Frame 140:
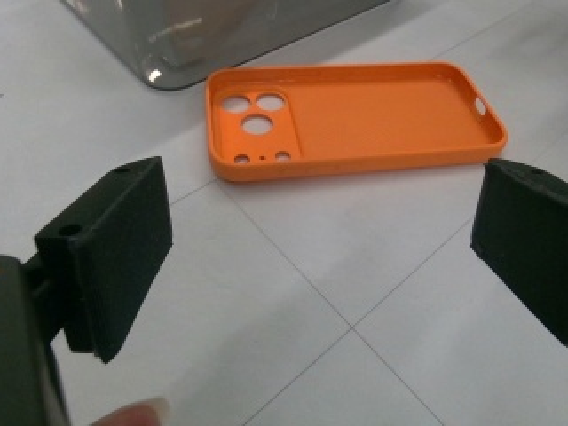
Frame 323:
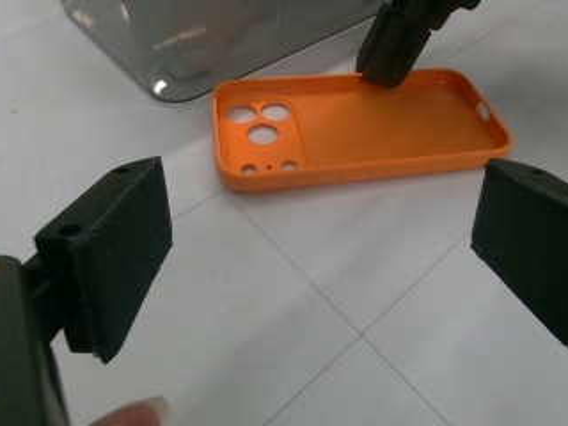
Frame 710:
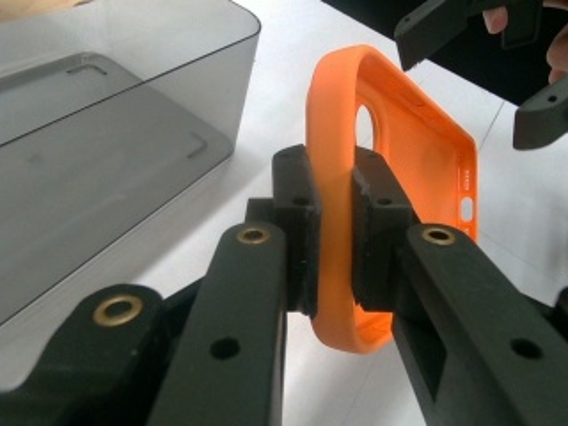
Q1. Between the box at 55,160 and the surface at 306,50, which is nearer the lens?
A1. the box at 55,160

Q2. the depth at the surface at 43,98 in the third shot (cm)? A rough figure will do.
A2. 28cm

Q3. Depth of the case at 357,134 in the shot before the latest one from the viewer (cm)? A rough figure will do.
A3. 21cm

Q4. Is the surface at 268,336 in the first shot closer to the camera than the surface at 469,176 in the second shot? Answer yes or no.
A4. yes

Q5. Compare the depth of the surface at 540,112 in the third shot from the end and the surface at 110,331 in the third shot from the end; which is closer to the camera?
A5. the surface at 110,331 in the third shot from the end

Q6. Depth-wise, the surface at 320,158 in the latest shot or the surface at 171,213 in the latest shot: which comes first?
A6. the surface at 320,158 in the latest shot

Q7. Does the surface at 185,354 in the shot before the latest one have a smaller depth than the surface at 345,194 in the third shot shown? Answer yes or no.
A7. no

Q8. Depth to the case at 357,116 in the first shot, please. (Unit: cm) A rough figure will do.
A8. 21cm

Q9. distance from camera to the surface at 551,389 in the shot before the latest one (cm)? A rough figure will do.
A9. 13cm

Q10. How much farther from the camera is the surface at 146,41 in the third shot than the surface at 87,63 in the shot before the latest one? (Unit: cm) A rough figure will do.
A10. 4cm

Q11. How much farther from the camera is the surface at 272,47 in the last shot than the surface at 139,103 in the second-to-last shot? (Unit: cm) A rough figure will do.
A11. 19cm

